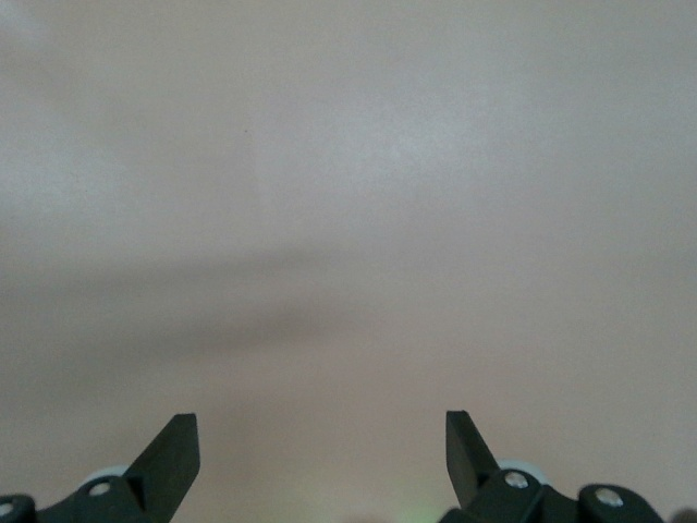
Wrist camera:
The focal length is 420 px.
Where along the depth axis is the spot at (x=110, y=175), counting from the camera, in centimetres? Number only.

60.2

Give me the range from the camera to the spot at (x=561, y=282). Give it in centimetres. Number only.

64.9

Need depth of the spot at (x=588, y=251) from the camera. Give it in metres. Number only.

0.640

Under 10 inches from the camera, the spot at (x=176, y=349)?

no

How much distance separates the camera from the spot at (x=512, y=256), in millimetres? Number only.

640

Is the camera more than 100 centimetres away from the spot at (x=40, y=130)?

no

